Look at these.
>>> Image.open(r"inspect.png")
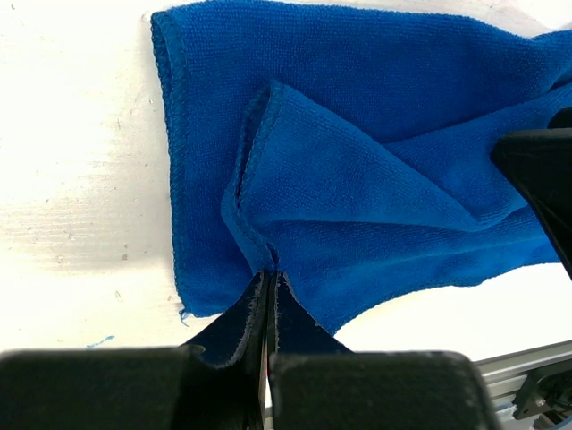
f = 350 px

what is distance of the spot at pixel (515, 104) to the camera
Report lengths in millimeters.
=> ~159 millimetres
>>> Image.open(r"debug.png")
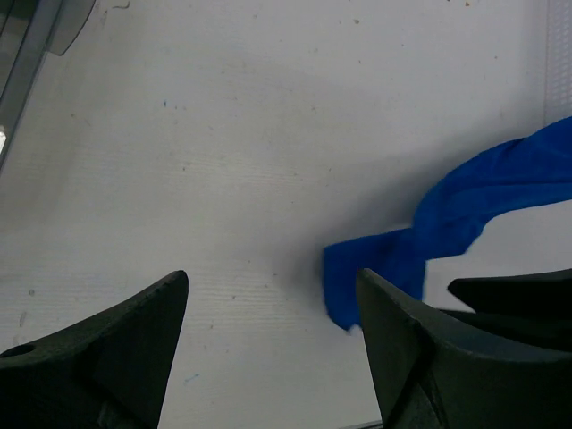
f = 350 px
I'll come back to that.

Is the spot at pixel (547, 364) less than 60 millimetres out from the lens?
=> Yes
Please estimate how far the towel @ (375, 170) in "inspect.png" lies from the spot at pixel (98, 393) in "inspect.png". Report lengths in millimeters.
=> ~127 millimetres
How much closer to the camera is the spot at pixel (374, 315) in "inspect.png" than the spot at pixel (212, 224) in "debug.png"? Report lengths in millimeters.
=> 118 millimetres
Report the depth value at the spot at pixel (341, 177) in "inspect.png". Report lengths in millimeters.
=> ~141 millimetres
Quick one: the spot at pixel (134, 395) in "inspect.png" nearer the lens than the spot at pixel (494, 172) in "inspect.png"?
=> Yes
